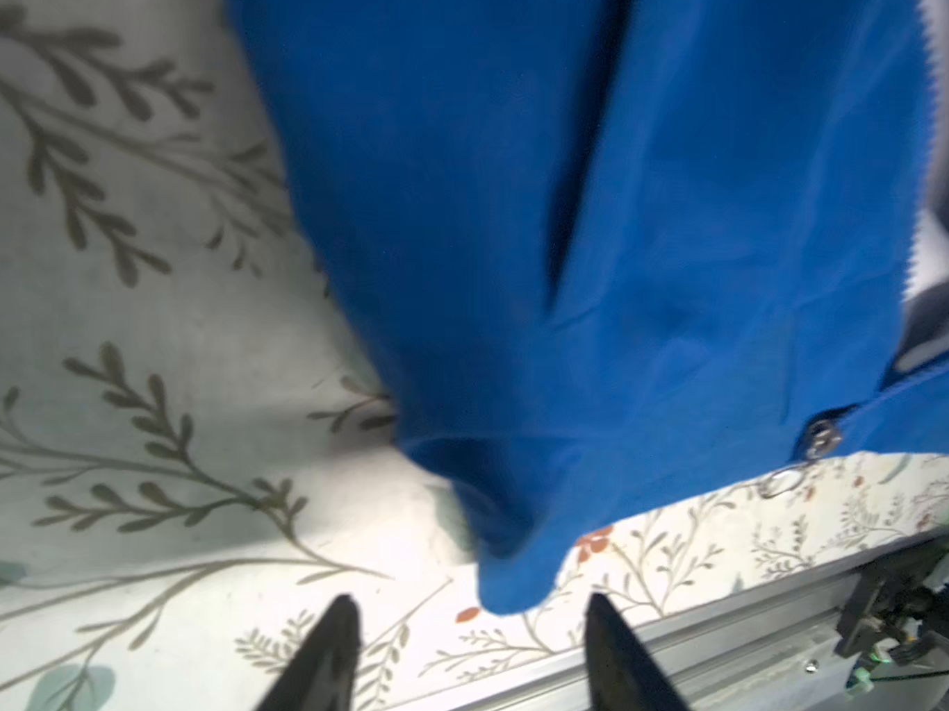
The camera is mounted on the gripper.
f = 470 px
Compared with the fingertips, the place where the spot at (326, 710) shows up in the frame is lower.
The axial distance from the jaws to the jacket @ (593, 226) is 0.008 m.
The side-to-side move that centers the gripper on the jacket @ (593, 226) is 0.019 m to the right.
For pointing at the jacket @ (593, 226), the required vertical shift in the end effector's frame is up.
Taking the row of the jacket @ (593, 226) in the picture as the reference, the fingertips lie below it.
